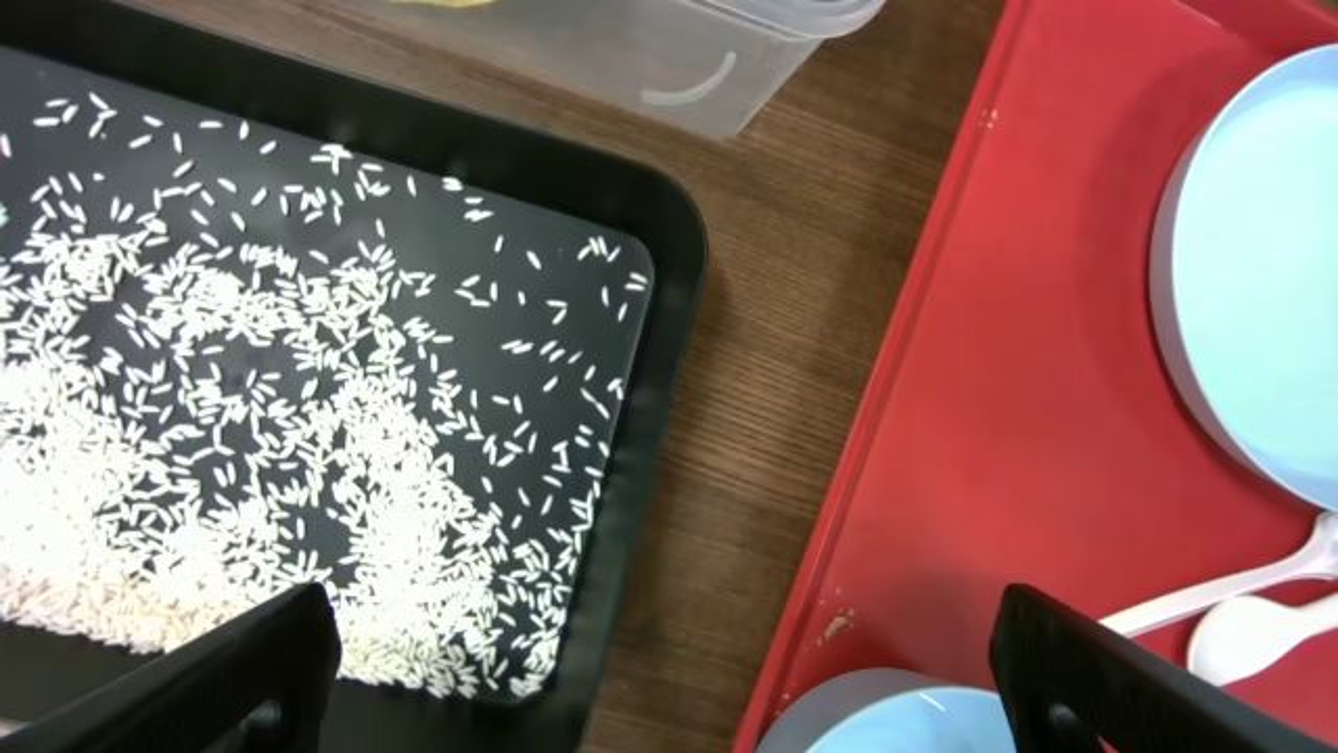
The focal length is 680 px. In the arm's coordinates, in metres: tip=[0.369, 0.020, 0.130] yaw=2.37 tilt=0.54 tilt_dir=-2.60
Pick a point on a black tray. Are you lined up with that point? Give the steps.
Black tray: at (95, 34)
Going straight down, the gripper lands at: (608, 506)
Offset right in the image ≈ -0.152 m
Offset up in the image ≈ 0.139 m
Image right, in the arm's axes = (cos(yaw), sin(yaw)) = (cos(2.37), sin(2.37)) = (-0.717, 0.697)
Image up, in the arm's axes = (-sin(yaw), cos(yaw)) = (-0.697, -0.717)
Move = offset right × image right + offset up × image up = -0.152 × (-0.717, 0.697) + 0.139 × (-0.697, -0.717) = (0.012, -0.206) m
Target = tip + move = (0.369, 0.020) + (0.012, -0.206) = (0.381, -0.186) m
Distance to move = √(0.012² + (-0.206)²) = 0.206 m
Lined up (within 0.02 m)? 0.206 ≥ 0.02, so no
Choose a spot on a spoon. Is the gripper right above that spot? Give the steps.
Spoon: at (1251, 628)
Going straight down, the gripper lands at: (608, 506)
Offset right in the image ≈ 0.249 m
Offset up in the image ≈ -0.051 m
Image right, in the arm's axes = (cos(yaw), sin(yaw)) = (cos(2.37), sin(2.37)) = (-0.717, 0.697)
Image up, in the arm's axes = (-sin(yaw), cos(yaw)) = (-0.697, -0.717)
Move = offset right × image right + offset up × image up = 0.249 × (-0.717, 0.697) + (-0.051) × (-0.697, -0.717) = (-0.143, 0.210) m
Target = tip + move = (0.369, 0.020) + (-0.143, 0.210) = (0.226, 0.230) m
Distance to move = √((-0.143)² + 0.210²) = 0.254 m
Lined up (within 0.02 m)? 0.254 ≥ 0.02, so no
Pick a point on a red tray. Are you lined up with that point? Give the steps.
Red tray: at (1033, 471)
Going straight down, the gripper lands at: (608, 506)
Offset right in the image ≈ 0.162 m
Offset up in the image ≈ 0.010 m
Image right, in the arm's axes = (cos(yaw), sin(yaw)) = (cos(2.37), sin(2.37)) = (-0.717, 0.697)
Image up, in the arm's axes = (-sin(yaw), cos(yaw)) = (-0.697, -0.717)
Move = offset right × image right + offset up × image up = 0.162 × (-0.717, 0.697) + 0.010 × (-0.697, -0.717) = (-0.123, 0.106) m
Target = tip + move = (0.369, 0.020) + (-0.123, 0.106) = (0.246, 0.126) m
Distance to move = √((-0.123)² + 0.106²) = 0.162 m
Lined up (within 0.02 m)? 0.162 ≥ 0.02, so no
